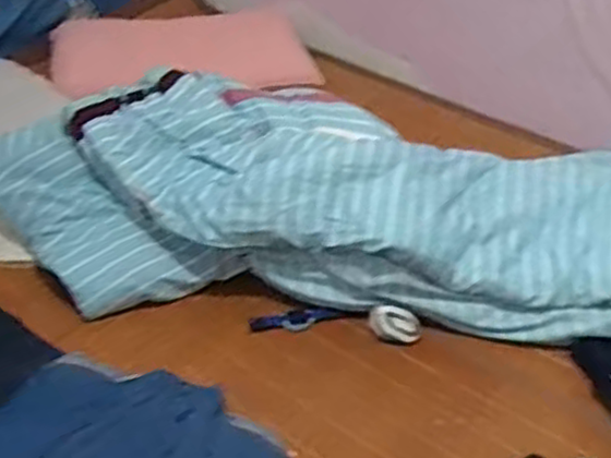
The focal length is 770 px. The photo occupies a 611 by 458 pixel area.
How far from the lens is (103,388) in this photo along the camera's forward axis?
0.858 metres

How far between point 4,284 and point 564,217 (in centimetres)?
105.0

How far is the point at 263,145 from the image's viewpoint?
4.832 feet

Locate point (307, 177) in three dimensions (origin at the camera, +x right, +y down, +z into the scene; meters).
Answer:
(0.003, -0.091, 1.347)

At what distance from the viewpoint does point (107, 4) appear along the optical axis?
2434 millimetres

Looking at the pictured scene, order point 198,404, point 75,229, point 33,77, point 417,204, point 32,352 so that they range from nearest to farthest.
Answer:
point 198,404
point 32,352
point 417,204
point 75,229
point 33,77

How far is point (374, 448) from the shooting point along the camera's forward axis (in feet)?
3.968

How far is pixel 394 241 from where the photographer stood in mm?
1294

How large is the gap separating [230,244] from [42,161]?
1.458 ft

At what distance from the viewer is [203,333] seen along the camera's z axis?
1.380 metres

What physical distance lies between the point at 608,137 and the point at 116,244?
4.435 ft

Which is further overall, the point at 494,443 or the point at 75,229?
the point at 75,229

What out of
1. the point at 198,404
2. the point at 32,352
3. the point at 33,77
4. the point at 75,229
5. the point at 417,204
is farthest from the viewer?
the point at 33,77

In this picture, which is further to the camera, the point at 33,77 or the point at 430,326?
the point at 33,77

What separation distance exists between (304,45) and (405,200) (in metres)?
1.086

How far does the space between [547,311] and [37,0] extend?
1.622m

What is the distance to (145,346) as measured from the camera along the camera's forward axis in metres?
1.359

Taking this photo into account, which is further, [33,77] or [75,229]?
[33,77]

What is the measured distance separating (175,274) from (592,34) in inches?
49.02

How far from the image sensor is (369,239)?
130.0cm

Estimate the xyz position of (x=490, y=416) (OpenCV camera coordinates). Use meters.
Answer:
(0.309, 0.313, 1.265)

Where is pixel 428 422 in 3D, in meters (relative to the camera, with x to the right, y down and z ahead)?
(0.202, 0.319, 1.250)

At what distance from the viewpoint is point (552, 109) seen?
2.166 m
